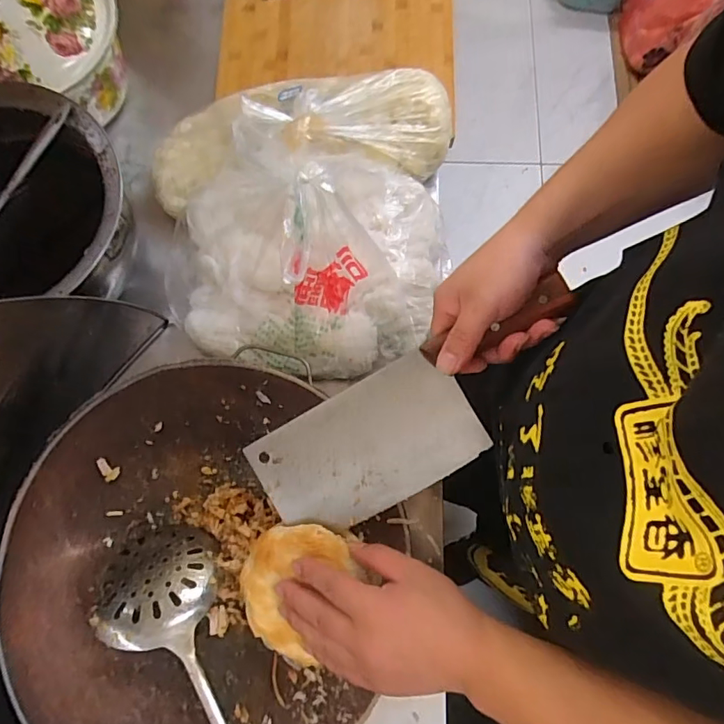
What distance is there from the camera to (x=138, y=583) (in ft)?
1.391

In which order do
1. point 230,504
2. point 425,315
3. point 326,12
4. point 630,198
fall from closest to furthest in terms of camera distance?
point 630,198 < point 230,504 < point 425,315 < point 326,12

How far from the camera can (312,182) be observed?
42.6 cm

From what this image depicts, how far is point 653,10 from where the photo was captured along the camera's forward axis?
1.558 metres

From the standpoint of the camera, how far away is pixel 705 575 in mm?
209

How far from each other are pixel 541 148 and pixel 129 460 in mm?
1475

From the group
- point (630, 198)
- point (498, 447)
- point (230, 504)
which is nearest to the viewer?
point (630, 198)

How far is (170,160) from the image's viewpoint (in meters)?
0.554

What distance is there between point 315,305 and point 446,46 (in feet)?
1.351

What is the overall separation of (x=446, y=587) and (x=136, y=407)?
12.87 inches

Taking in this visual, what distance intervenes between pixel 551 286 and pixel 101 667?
19.80 inches

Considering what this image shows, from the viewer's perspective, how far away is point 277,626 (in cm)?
42.5

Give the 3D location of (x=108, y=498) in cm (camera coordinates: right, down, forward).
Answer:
(-24.3, 13.1, 47.8)

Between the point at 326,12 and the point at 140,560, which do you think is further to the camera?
the point at 326,12

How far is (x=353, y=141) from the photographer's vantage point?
1.760 feet

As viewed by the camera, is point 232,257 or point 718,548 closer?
point 718,548

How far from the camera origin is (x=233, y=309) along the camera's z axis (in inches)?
21.07

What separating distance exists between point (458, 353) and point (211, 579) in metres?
0.290

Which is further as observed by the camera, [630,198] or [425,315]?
[425,315]

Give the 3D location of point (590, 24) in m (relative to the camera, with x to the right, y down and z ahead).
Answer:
(0.737, -1.089, 1.605)

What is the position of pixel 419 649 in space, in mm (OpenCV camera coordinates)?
(40, 200, 346)

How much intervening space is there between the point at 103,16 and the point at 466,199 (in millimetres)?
1101

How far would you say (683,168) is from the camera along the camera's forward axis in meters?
0.344
